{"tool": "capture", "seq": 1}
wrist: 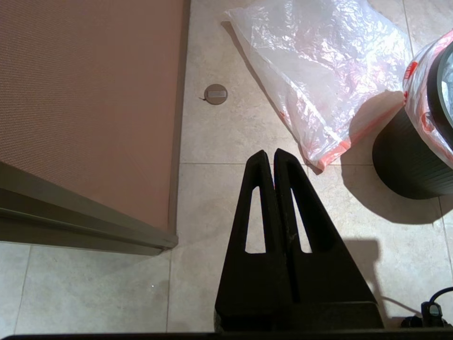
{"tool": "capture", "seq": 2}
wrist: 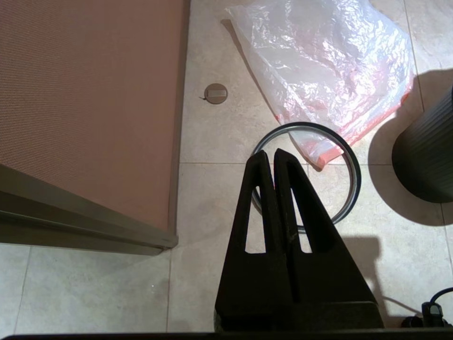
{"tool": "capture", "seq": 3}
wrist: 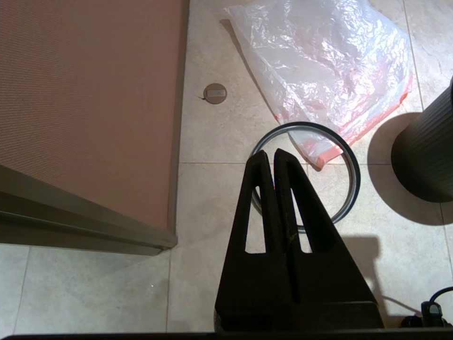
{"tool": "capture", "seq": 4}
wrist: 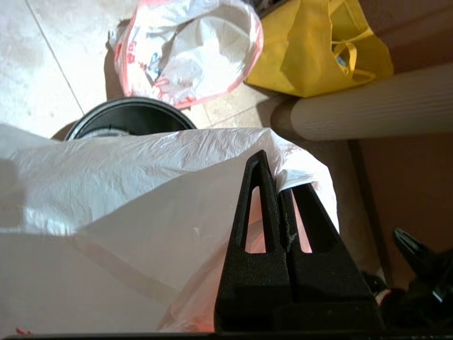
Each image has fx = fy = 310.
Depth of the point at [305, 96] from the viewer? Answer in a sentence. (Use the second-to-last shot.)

It's roughly 29.7 in from the lens.

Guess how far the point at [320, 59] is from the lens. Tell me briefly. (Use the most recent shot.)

Roughly 28.1 in.

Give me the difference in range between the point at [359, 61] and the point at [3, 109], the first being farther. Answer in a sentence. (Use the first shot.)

My estimate is 23.1 in.

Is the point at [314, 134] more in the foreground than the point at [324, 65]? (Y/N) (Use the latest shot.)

N

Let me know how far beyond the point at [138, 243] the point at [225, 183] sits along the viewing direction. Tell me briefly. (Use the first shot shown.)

10.4 in behind.

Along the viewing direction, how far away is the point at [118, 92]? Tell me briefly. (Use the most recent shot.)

Approximately 31.2 in.

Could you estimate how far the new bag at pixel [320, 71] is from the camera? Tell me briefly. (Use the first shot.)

Somewhere near 30.3 in.

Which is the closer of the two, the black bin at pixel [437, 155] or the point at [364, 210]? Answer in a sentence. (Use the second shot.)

That would be the black bin at pixel [437, 155].

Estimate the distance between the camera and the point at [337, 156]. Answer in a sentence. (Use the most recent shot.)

Its depth is about 49.0 in.

